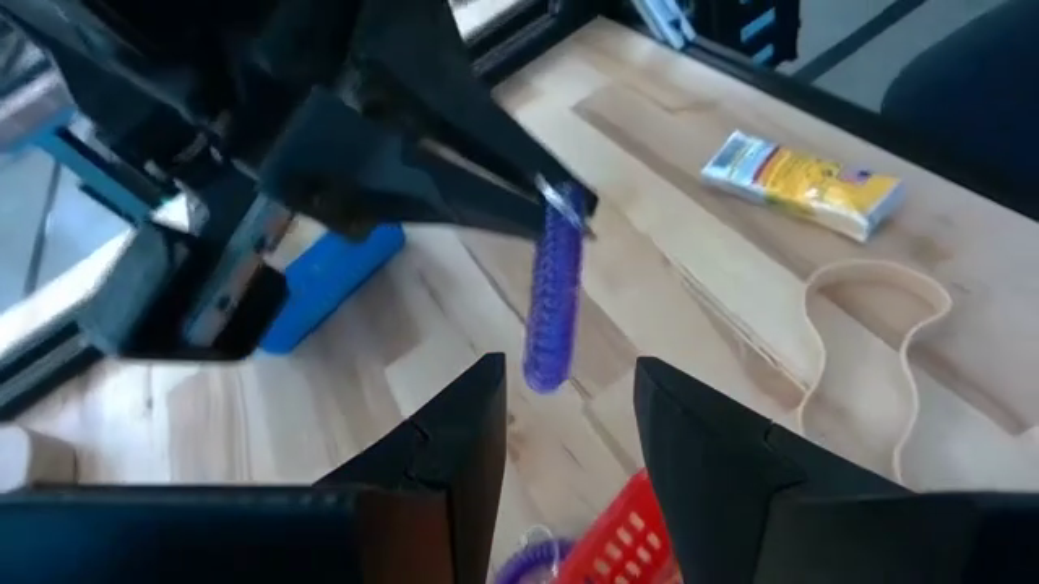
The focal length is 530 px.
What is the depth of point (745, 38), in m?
0.552
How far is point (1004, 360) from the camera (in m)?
0.218
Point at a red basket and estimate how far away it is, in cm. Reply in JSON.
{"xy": [622, 552], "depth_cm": 20.0}
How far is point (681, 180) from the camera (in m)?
0.338
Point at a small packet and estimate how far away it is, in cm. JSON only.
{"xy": [846, 197], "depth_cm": 26.3}
